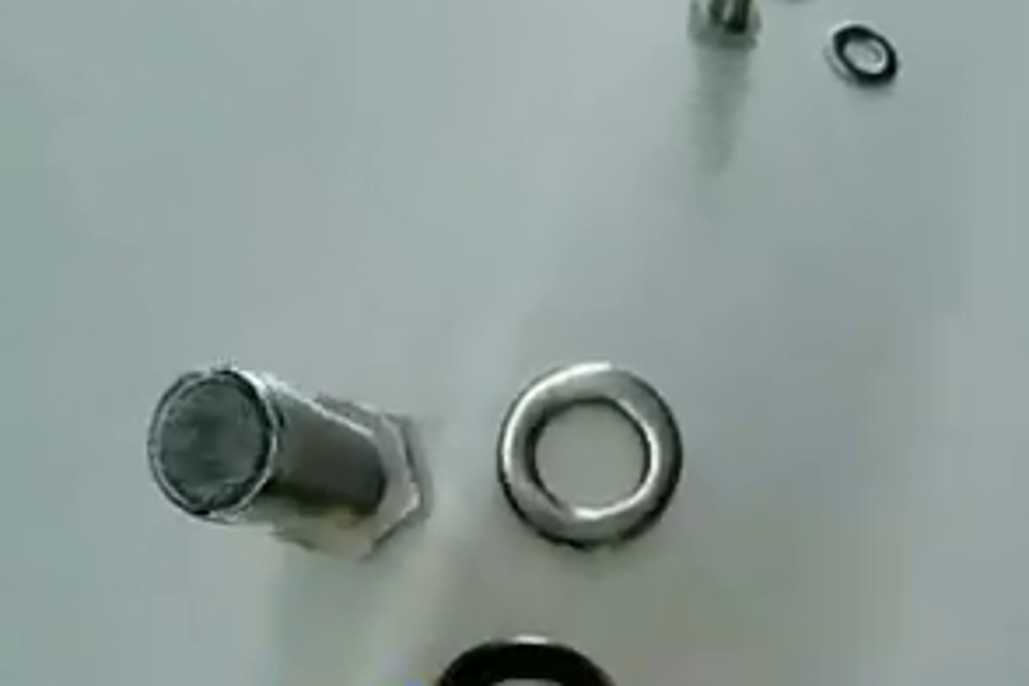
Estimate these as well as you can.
Side to side, the width of the dark steel washer at (582, 386) is about 3.6 cm.
In this image, the depth of the dark steel washer at (582, 386) is roughly 15.0 cm.
